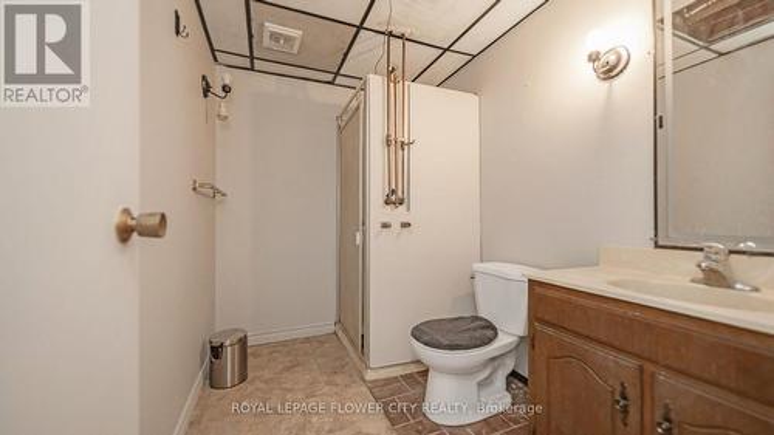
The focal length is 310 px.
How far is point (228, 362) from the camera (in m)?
1.95
